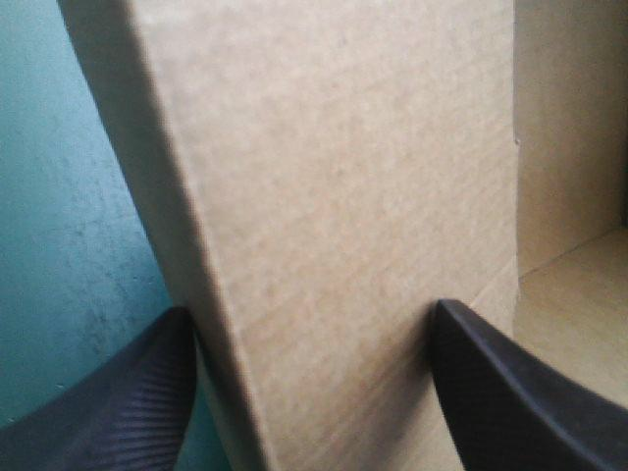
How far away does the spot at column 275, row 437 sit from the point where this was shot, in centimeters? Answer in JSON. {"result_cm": 9.5}
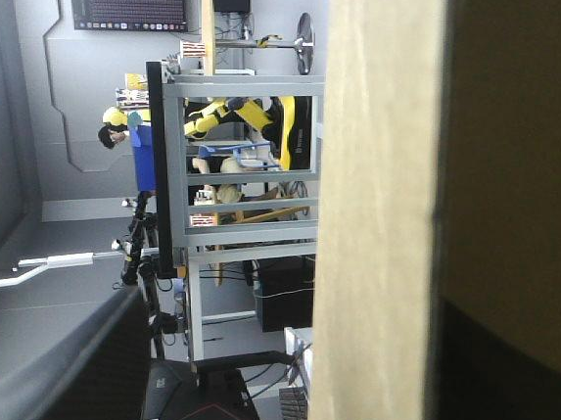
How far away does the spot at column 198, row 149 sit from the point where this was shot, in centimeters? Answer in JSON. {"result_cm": 377.0}
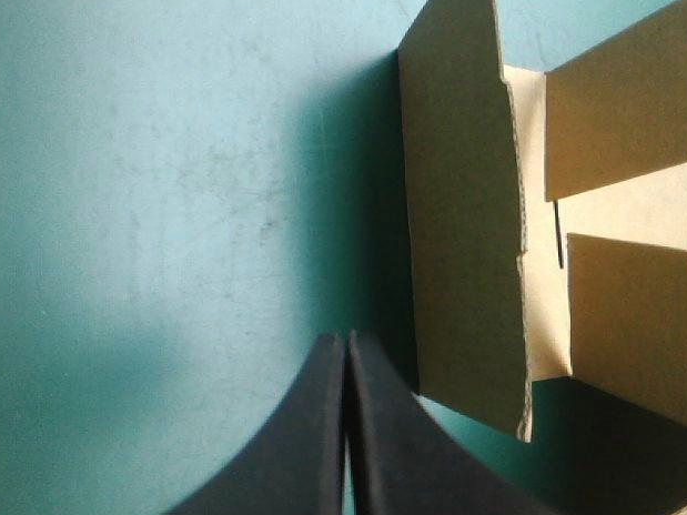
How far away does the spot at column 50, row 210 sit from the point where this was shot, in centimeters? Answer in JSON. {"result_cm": 21.7}
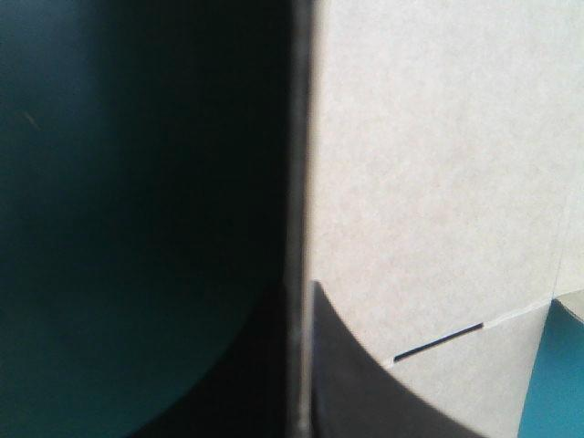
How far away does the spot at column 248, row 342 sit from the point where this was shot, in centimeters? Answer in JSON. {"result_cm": 8.6}
